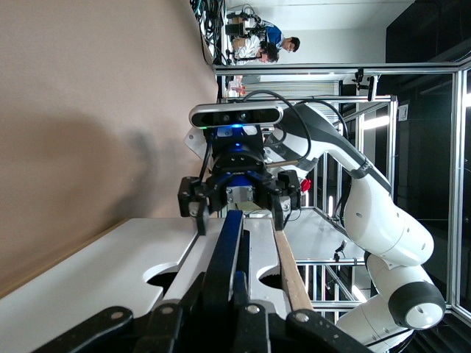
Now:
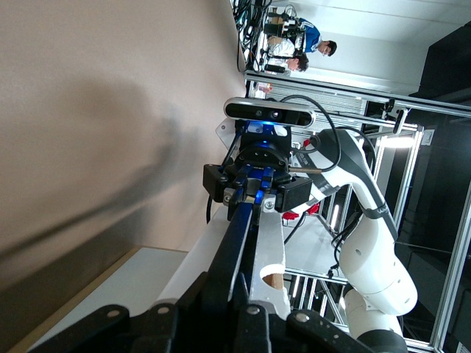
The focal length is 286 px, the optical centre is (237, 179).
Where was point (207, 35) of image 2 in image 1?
[165, 14]
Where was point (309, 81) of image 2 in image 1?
[280, 65]
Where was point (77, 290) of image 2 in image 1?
[63, 249]
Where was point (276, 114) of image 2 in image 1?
moved
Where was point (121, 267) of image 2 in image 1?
[111, 232]
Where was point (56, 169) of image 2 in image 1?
[13, 100]
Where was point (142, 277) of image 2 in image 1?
[134, 236]
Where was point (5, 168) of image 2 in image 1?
out of view
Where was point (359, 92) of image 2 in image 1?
[328, 67]
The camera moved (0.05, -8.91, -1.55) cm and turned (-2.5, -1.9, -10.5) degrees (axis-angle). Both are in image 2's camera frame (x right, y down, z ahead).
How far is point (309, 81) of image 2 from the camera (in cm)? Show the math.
Match in image 1: (280, 65)
Lens distortion: small
With the camera's turn undone = (280, 65) rotated by (2.5, 1.9, 10.5) degrees = (312, 60)
Parallax in y = 60 - 81 = -21 px
Pixels from centre = 60 - 179 = -119 px
Depth = (focal length · move down - pixels from centre · move ahead) / parallax = (286 · (-8.91) - (-119) · (-1.55)) / (-21) = (-2548.26 - 184.45) / (-21) = -2732.71 / (-21) = 130.1 cm
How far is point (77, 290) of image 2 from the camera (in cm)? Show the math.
Match in image 1: (63, 249)
Lens distortion: small
With the camera's turn undone = (63, 249) rotated by (2.5, 1.9, 10.5) degrees = (69, 204)
Parallax in y = 204 - 290 = -86 px
Pixels from centre = 204 - 179 = 25 px
Depth = (focal length · move down - pixels from centre · move ahead) / parallax = (286 · (-8.91) - 25 · (-1.55)) / (-86) = (-2548.26 - (-38.75)) / (-86) = -2509.51 / (-86) = 29.2 cm
